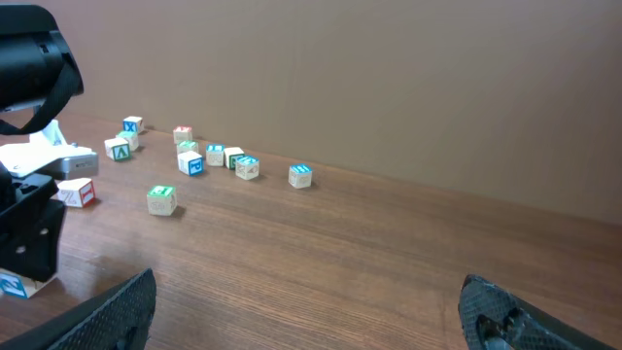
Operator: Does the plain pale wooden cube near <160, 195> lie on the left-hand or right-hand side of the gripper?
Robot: left
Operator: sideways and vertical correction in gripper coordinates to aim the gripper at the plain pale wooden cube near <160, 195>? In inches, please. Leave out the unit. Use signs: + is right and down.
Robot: (-7.9, 5.2)
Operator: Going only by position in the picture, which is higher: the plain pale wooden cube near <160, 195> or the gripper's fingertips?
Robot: the plain pale wooden cube near <160, 195>
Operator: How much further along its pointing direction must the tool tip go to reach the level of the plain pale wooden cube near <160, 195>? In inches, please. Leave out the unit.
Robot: 11.8
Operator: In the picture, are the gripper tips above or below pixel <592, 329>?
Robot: above
